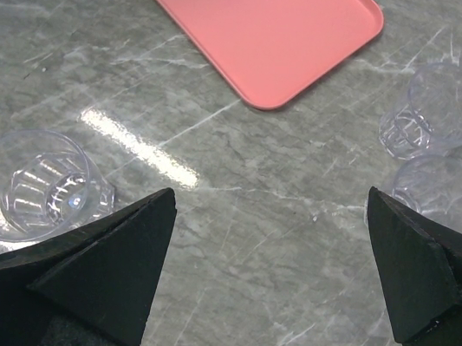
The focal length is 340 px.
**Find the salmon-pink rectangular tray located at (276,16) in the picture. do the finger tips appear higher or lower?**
lower

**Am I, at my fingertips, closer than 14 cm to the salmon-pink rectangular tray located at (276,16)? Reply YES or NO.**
NO

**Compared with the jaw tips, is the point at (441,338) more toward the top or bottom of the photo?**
bottom

